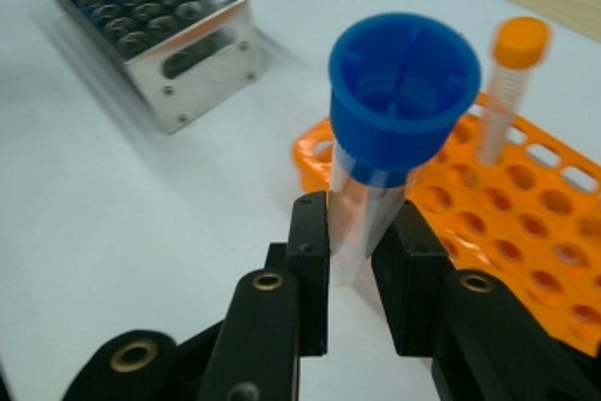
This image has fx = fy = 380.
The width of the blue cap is 1.8 centimeters.
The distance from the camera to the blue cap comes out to 5.2 centimeters.
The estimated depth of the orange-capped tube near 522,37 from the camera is 15.0 centimeters.
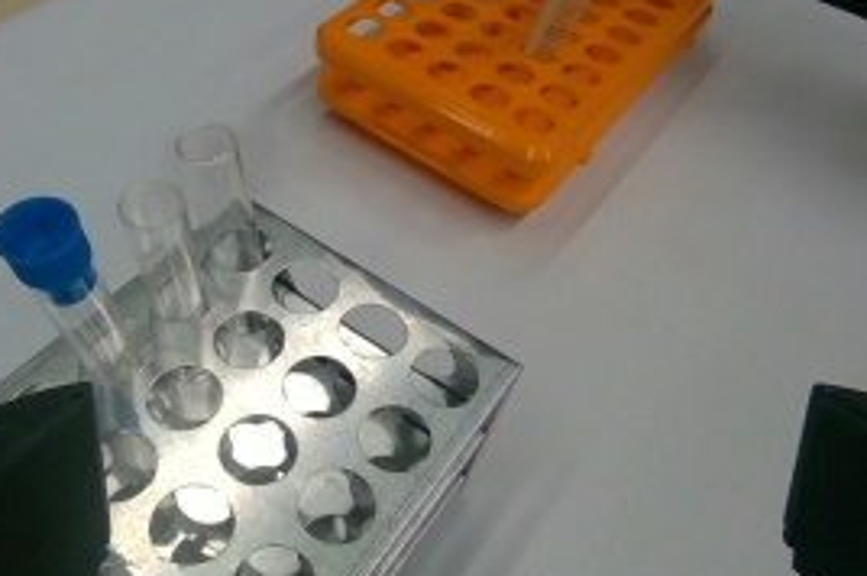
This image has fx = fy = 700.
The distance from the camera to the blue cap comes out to 13.4 centimeters.
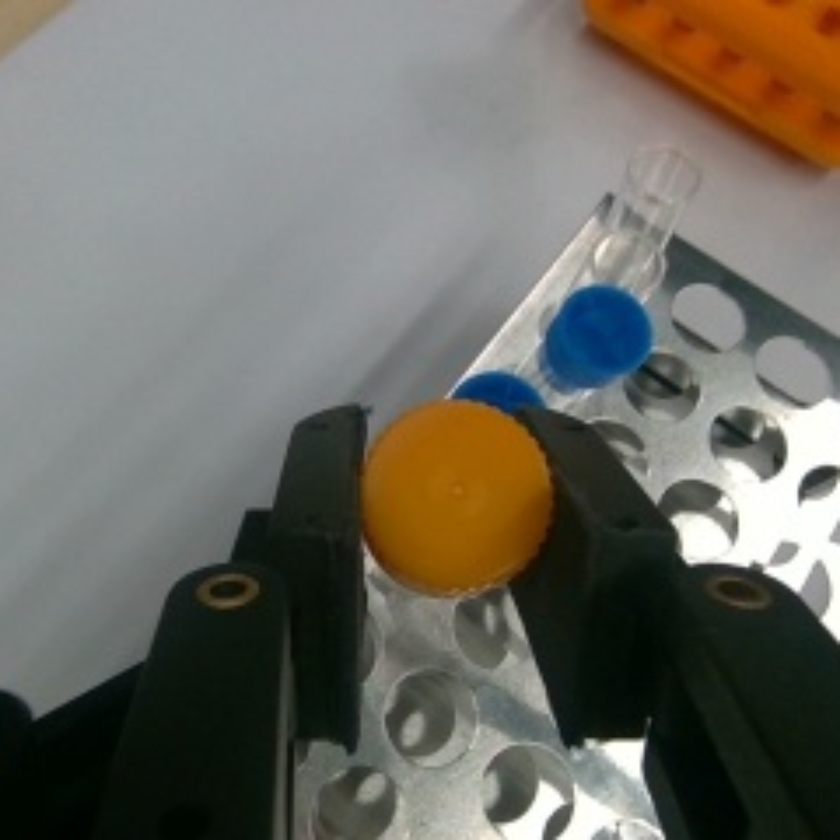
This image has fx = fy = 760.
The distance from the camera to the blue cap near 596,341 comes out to 10.9 centimeters.
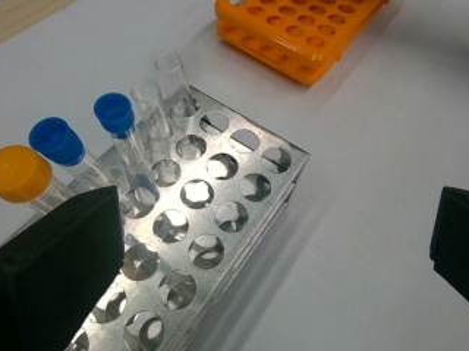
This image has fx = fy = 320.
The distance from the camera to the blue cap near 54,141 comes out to 12.9 centimeters.
